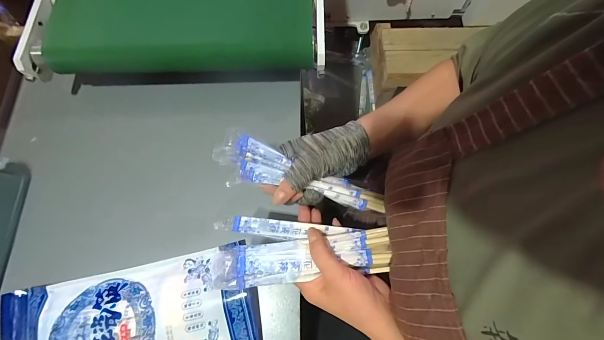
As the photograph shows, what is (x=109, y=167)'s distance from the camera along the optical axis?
490 millimetres

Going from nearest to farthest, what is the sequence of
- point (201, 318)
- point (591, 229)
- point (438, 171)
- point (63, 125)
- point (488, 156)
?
point (591, 229) → point (488, 156) → point (438, 171) → point (201, 318) → point (63, 125)

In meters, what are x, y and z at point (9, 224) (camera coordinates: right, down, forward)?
(-0.414, 0.077, 0.407)

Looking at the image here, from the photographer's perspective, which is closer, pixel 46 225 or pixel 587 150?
pixel 587 150

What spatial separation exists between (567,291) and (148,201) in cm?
55.7

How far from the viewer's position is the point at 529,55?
0.229 metres

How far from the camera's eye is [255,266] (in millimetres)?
292

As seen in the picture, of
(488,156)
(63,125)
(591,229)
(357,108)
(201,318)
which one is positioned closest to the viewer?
(591,229)

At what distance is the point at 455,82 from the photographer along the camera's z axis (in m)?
0.354

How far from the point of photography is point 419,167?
0.268 meters

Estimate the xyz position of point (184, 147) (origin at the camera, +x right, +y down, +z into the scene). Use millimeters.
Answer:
(-207, -39, 507)

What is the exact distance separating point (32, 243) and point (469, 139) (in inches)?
24.04

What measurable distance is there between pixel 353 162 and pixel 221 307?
0.235 meters

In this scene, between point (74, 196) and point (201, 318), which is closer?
point (201, 318)

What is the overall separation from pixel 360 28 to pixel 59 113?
865 mm

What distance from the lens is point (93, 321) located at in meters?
0.349

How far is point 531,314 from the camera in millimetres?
182

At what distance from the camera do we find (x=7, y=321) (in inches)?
14.49

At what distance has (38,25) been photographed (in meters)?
0.416

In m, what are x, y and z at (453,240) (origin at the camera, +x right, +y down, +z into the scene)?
(0.118, 0.055, 0.226)

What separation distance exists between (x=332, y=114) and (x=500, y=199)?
2.898ft

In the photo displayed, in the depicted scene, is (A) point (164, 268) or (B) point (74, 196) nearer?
(A) point (164, 268)

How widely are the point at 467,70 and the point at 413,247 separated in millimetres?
226
